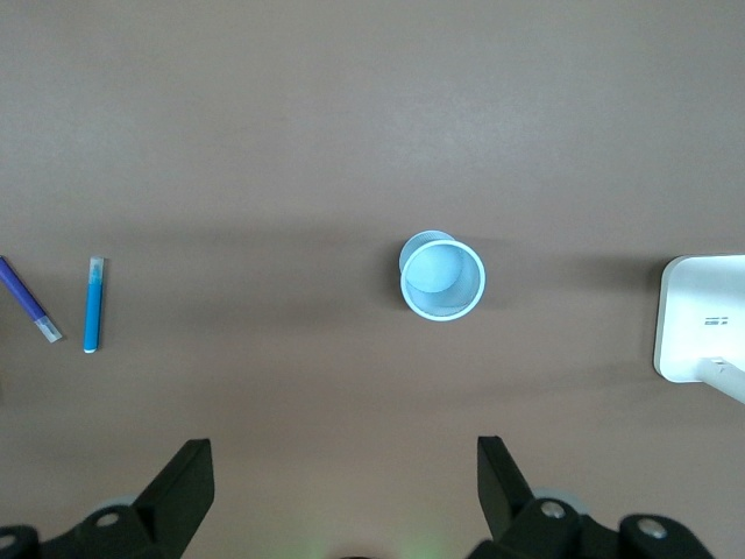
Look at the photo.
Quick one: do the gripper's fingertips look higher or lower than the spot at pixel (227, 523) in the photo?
Higher.

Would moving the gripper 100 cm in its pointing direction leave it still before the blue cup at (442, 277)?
No.

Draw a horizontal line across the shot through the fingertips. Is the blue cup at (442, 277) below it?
No.

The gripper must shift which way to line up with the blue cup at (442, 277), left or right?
right

